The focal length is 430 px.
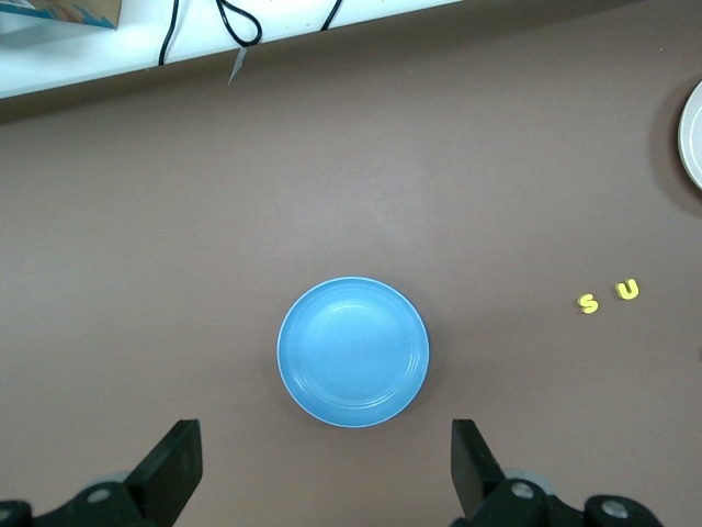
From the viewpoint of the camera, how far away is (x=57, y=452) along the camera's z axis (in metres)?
0.597

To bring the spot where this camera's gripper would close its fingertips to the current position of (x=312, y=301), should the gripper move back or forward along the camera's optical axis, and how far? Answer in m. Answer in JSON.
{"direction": "forward", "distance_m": 0.401}

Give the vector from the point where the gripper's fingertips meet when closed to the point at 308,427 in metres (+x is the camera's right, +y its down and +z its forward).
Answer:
(-0.052, 0.156, 0.417)

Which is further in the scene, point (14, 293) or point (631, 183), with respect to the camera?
point (14, 293)

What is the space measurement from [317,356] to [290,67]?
39.5 cm

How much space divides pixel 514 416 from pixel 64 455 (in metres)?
0.631

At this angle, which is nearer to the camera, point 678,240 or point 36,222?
point 678,240

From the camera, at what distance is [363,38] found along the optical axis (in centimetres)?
57.4

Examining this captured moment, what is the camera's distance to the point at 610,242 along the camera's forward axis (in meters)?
0.560

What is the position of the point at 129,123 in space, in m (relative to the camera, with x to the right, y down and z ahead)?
(-0.313, -0.202, 0.589)

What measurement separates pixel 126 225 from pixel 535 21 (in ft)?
2.042

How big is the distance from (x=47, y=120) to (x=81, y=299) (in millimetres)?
257

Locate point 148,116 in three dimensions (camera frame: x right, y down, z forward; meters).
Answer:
(-0.286, -0.211, 0.587)

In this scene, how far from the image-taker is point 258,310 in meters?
0.582

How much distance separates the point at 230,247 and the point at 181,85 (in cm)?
23.6

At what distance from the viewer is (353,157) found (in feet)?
1.885

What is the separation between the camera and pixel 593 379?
564 mm

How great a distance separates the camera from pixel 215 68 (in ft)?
1.912

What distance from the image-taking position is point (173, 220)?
58.7 centimetres

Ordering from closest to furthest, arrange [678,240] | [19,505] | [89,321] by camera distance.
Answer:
[19,505], [678,240], [89,321]

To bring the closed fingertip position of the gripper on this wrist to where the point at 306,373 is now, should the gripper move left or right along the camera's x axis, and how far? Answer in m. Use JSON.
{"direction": "left", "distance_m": 0.054}

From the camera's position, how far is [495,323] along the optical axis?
0.568 m

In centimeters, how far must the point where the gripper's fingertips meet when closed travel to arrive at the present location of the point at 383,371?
41.4

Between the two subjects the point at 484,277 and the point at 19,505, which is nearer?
the point at 19,505

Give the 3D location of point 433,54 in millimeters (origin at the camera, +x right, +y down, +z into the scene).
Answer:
(107, -288, 569)

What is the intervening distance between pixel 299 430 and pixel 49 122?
55.7 cm

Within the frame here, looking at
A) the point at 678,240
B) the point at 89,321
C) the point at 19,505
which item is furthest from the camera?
the point at 89,321
